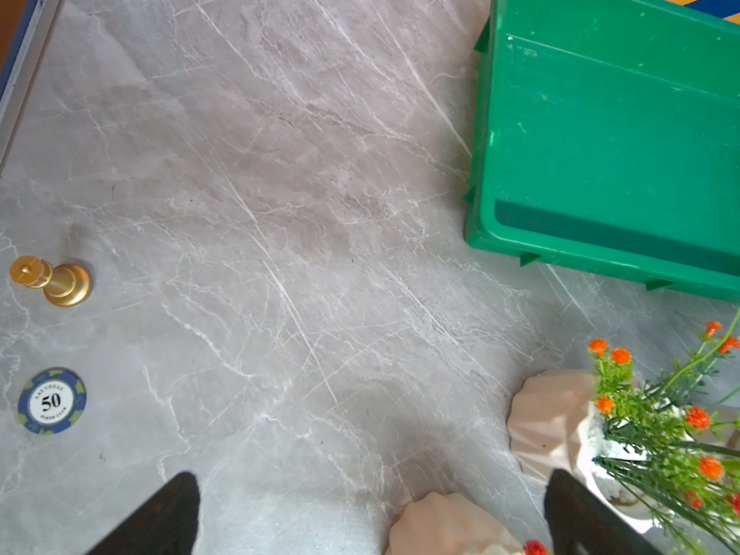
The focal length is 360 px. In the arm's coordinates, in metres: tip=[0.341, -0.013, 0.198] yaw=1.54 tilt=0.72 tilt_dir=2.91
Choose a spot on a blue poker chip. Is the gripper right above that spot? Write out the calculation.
Blue poker chip: at (53, 398)
Where the gripper would land: (334, 418)
Offset right in the picture ≈ -0.192 m
Offset up in the picture ≈ 0.016 m
Picture right, in the arm's axes = (cos(yaw), sin(yaw)) = (cos(1.54), sin(1.54)) = (0.031, 1.000)
Picture up, in the arm's axes = (-sin(yaw), cos(yaw)) = (-1.000, 0.031)
Move = offset right × picture right + offset up × picture up = -0.192 × (0.031, 1.000) + 0.016 × (-1.000, 0.031) = (-0.022, -0.192) m
Goal = tip + move = (0.341, -0.013) + (-0.022, -0.192) = (0.319, -0.205) m
Length of the move = √((-0.022)² + (-0.192)²) = 0.193 m
Lined up (within 0.02 m)? 0.193 ≥ 0.02, so no
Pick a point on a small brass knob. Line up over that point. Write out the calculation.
Small brass knob: at (64, 281)
Where the gripper would land: (334, 418)
Offset right in the picture ≈ -0.185 m
Offset up in the picture ≈ 0.088 m
Picture right, in the arm's axes = (cos(yaw), sin(yaw)) = (cos(1.54), sin(1.54)) = (0.031, 1.000)
Picture up, in the arm's axes = (-sin(yaw), cos(yaw)) = (-1.000, 0.031)
Move = offset right × picture right + offset up × picture up = -0.185 × (0.031, 1.000) + 0.088 × (-1.000, 0.031) = (-0.094, -0.182) m
Goal = tip + move = (0.341, -0.013) + (-0.094, -0.182) = (0.247, -0.195) m
Length of the move = √((-0.094)² + (-0.182)²) = 0.205 m
Lined up already (within 0.02 m)? 0.205 ≥ 0.02, so no
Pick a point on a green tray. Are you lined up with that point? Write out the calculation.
Green tray: at (667, 163)
Where the gripper would land: (334, 418)
Offset right in the picture ≈ 0.335 m
Offset up in the picture ≈ 0.226 m
Picture right, in the arm's axes = (cos(yaw), sin(yaw)) = (cos(1.54), sin(1.54)) = (0.031, 1.000)
Picture up, in the arm's axes = (-sin(yaw), cos(yaw)) = (-1.000, 0.031)
Move = offset right × picture right + offset up × picture up = 0.335 × (0.031, 1.000) + 0.226 × (-1.000, 0.031) = (-0.216, 0.342) m
Goal = tip + move = (0.341, -0.013) + (-0.216, 0.342) = (0.125, 0.329) m
Length of the move = √((-0.216)² + 0.342²) = 0.404 m
Lined up (within 0.02 m)? 0.404 ≥ 0.02, so no
